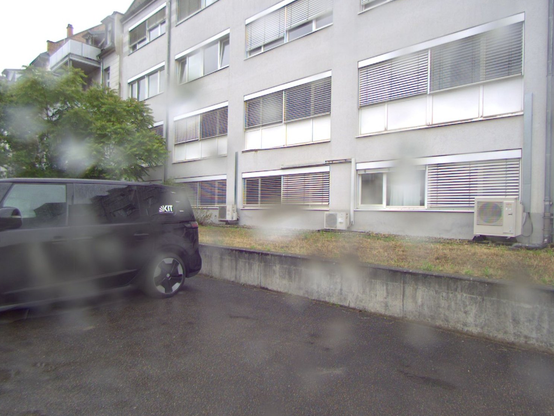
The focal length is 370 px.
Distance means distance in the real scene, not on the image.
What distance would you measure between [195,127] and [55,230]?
13.4m

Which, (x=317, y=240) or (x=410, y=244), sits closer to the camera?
(x=410, y=244)

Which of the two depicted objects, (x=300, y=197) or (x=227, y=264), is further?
(x=300, y=197)

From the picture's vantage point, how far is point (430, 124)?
33.9ft

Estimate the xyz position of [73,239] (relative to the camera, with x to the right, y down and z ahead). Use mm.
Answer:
(-2861, 428, 5016)

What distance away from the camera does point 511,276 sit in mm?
4651

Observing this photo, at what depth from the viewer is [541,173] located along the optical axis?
28.6 ft

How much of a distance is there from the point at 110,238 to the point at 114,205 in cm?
49

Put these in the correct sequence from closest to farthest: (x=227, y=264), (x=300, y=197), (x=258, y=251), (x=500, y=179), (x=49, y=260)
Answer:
1. (x=49, y=260)
2. (x=258, y=251)
3. (x=227, y=264)
4. (x=500, y=179)
5. (x=300, y=197)

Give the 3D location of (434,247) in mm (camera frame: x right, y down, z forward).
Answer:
(3015, 727, 7361)

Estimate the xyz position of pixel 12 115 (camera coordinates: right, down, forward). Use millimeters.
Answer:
(-10632, -3565, 14258)

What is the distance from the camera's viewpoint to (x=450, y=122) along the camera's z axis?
10.0 meters

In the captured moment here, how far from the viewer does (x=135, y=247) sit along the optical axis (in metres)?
5.71

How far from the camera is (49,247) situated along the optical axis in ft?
15.6

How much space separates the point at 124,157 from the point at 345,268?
11804 millimetres

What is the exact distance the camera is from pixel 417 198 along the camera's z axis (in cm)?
1093

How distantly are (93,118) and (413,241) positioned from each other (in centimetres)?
1381

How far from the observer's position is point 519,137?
356 inches

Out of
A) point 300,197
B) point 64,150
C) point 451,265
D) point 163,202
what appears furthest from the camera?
point 64,150

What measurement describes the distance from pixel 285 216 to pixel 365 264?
818 centimetres

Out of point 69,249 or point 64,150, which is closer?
point 69,249

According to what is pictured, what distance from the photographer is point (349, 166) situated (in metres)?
11.9

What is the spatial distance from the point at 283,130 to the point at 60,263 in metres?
10.3
